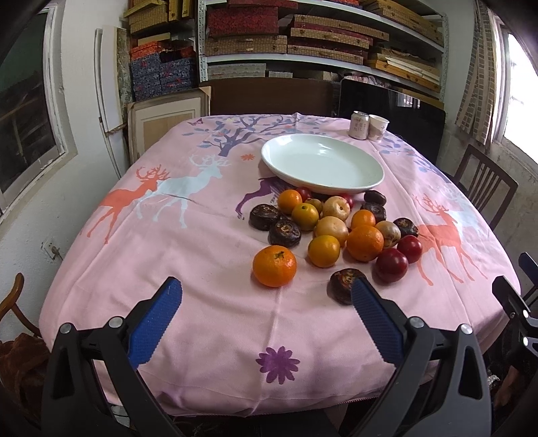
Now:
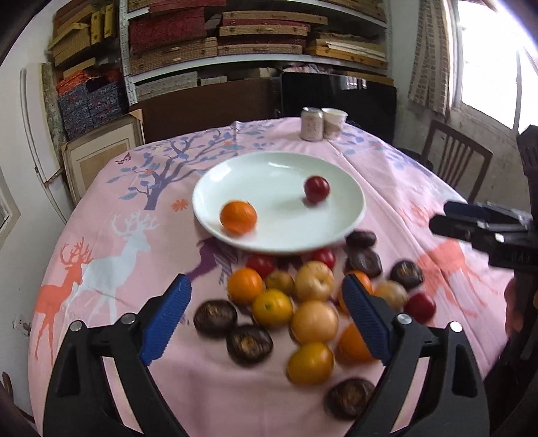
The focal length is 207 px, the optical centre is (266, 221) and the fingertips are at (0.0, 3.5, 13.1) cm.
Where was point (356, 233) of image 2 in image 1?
[371, 192]
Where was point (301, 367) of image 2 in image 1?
[318, 244]
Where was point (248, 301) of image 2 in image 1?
[290, 209]
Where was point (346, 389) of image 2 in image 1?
[346, 272]
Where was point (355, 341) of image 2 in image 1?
[357, 242]
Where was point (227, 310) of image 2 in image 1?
[275, 210]
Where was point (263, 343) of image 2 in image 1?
[294, 231]
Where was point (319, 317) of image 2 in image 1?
[335, 225]
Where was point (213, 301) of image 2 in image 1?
[266, 204]
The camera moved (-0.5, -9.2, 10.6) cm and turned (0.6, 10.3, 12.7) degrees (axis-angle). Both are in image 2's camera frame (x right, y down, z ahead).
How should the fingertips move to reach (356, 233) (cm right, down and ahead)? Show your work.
In image 1: (371, 192)
Lens distortion: too large to triangulate
Depth: about 23.1 cm
Right of the camera: about 10.8 cm
Down from the camera: about 1.5 cm
From the fingertips = (right, down, depth) - fingertips = (10.8, 1.5, 23.1) - (0.0, 3.5, 13.1) = (10.8, -2.0, 10.0) cm
Between the fingers? no
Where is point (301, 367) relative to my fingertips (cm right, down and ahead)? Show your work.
In image 1: (318, 244)
Lens distortion: too large to triangulate
Depth: about 12.6 cm
Right of the camera: about 2.7 cm
Down from the camera: about 11.0 cm
From the fingertips = (right, down, depth) - fingertips = (2.7, 11.0, 12.6) - (0.0, 3.5, 13.1) = (2.7, 7.5, -0.5) cm
Between the fingers? no
